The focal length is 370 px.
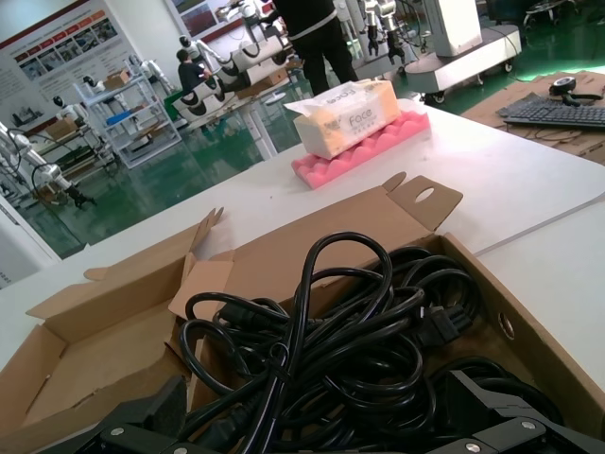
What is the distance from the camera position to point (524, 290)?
0.980ft

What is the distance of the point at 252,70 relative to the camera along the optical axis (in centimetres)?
182.5

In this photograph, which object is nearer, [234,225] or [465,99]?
[234,225]

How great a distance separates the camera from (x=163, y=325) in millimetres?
482

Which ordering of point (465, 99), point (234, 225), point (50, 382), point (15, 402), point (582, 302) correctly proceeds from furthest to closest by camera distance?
point (465, 99), point (234, 225), point (50, 382), point (15, 402), point (582, 302)

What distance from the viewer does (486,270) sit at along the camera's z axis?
0.27 metres

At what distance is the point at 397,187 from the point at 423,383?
0.953 ft

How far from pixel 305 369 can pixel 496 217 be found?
0.27 metres

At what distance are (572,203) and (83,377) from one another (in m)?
0.58

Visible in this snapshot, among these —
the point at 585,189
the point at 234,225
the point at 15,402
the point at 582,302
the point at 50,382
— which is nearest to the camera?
the point at 582,302

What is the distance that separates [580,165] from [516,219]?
10.7cm

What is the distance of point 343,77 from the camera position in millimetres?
2710

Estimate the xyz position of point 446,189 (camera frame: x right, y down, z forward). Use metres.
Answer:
(0.145, -0.040, 0.375)

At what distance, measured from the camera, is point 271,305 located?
31.0 cm

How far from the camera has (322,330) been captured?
24.6 cm

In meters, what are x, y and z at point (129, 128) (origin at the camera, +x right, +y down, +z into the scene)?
(-2.894, -1.671, 6.120)

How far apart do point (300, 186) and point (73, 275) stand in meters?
0.56

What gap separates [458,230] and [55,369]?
21.66 inches

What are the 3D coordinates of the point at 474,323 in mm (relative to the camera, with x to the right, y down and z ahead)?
(134, 74, 289)

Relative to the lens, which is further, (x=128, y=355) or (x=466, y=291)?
(x=128, y=355)

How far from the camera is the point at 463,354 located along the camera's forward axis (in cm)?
27.5

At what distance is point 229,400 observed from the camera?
209 millimetres

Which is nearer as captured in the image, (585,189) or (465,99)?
(585,189)
